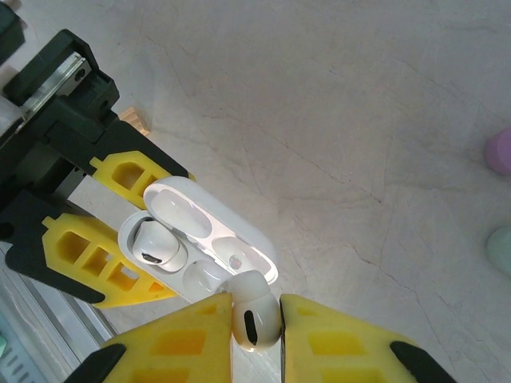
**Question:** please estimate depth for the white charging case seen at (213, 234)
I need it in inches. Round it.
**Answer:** Approx. 5 inches

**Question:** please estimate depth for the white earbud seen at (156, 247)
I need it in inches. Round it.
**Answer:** Approx. 5 inches

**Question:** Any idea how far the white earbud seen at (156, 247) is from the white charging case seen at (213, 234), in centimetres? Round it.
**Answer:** Approx. 2 centimetres

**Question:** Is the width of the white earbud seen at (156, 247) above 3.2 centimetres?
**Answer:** No

